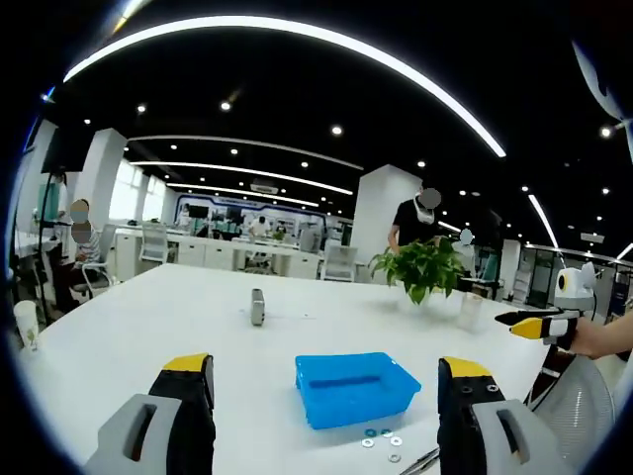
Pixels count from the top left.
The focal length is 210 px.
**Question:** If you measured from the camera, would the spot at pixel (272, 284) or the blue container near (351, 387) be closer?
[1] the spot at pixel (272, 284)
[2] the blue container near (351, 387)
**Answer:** [2] the blue container near (351, 387)

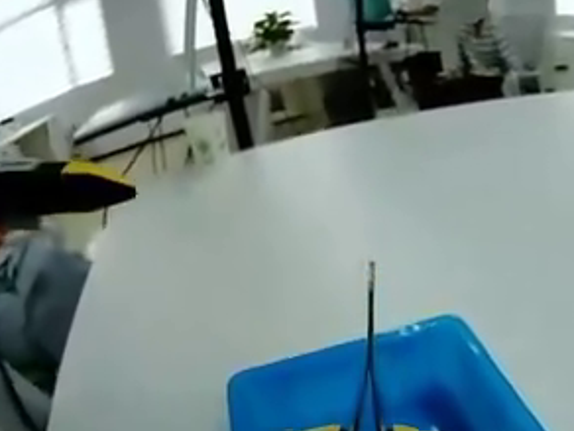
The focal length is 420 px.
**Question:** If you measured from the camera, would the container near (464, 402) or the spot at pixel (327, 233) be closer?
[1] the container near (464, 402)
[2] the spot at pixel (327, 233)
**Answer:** [1] the container near (464, 402)

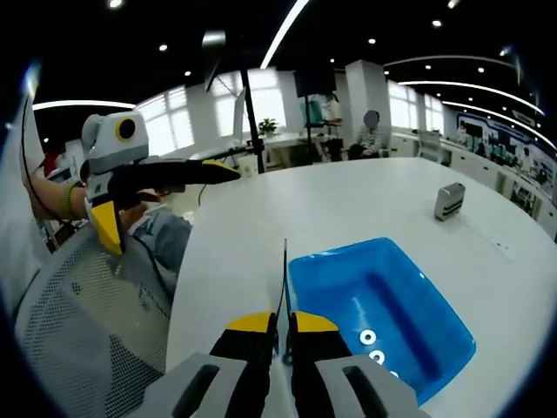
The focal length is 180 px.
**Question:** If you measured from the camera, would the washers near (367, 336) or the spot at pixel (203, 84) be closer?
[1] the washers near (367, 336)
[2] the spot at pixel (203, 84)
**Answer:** [1] the washers near (367, 336)

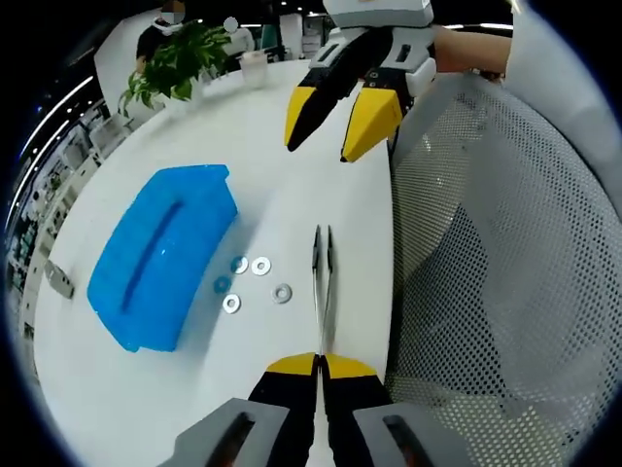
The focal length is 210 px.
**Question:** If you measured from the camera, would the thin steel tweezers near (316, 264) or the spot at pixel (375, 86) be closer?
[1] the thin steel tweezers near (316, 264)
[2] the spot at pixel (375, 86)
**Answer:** [2] the spot at pixel (375, 86)

